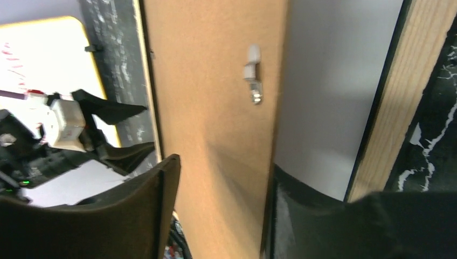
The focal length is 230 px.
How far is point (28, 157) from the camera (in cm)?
33.4
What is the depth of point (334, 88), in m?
0.16
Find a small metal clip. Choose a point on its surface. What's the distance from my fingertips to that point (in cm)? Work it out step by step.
Where the fingertips would meet: pixel (216, 159), depth ≈ 14.9 cm
Small metal clip: pixel (251, 67), depth ≈ 9.2 cm
Ahead = object depth − fingertip depth = 9.2 − 14.9 = -5.7 cm
Right of the fingertips ≈ 1.7 cm
Down from the fingertips ≈ -4.3 cm
Straight-line distance = √(ahead² + right² + down²) = √((-5.7)² + 1.7² + (-4.3)²) = 7.3 cm
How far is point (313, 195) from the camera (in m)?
0.08
